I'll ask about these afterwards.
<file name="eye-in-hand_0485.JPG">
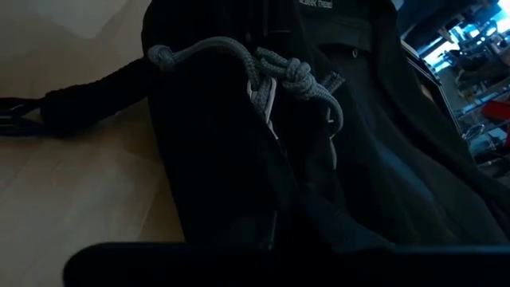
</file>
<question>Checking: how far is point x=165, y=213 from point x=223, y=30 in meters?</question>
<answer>0.120</answer>
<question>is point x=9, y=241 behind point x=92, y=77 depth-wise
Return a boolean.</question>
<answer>false</answer>
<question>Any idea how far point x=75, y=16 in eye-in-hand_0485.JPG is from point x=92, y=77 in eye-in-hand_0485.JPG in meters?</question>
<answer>0.061</answer>
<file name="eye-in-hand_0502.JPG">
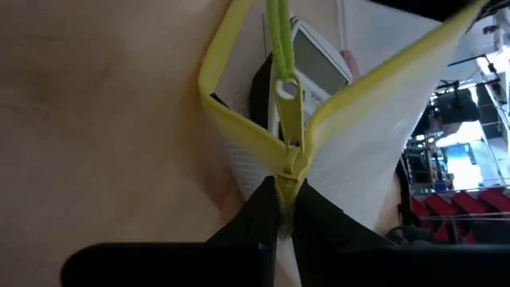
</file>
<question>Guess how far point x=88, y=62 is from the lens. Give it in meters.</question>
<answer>0.104</answer>
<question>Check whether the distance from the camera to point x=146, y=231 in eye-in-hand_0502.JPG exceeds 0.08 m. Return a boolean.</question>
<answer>true</answer>
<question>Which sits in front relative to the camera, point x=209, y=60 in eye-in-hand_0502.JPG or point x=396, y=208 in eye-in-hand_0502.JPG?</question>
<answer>point x=209, y=60 in eye-in-hand_0502.JPG</answer>
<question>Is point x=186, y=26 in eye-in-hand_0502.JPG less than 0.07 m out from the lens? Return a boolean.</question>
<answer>false</answer>
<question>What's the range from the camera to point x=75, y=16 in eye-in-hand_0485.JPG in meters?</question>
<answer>0.207</answer>
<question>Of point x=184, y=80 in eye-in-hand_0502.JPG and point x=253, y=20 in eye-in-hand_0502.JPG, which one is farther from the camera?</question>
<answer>point x=253, y=20 in eye-in-hand_0502.JPG</answer>
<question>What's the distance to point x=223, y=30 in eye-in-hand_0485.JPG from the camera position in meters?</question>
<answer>0.138</answer>
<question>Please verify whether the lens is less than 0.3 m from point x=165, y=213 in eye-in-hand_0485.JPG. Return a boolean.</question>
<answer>true</answer>
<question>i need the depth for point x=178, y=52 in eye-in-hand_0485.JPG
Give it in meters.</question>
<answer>0.146</answer>
